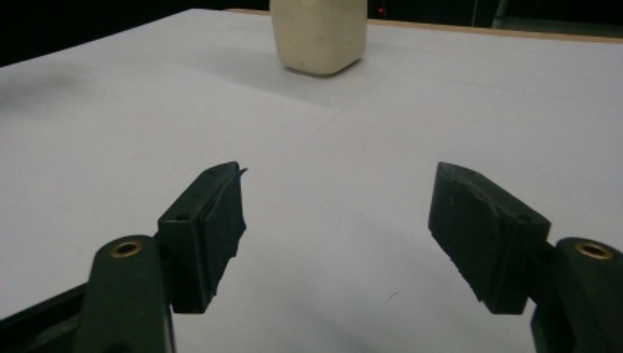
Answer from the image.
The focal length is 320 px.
Query: What margin of depth does the surface at <88, 69> have over the surface at <366, 105> in inches? Answer in JSON.
Result: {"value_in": 5.3}
Query: Is it the surface at <21, 108> or the surface at <620, 174> that's closer to the camera? Answer in JSON.
Result: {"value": "surface at <620, 174>"}
Query: camera to the cup located at <318, 34> distance pls
(Unit: inches) Answer in JSON.
Result: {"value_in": 11.8}
Query: checking depth order, the surface at <525, 177> or the surface at <466, 122> nearer the camera? Answer in JSON.
Result: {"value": "surface at <525, 177>"}
Query: What's the camera depth reading for the surface at <322, 156> in inches? Answer in JSON.
Result: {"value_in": 8.9}
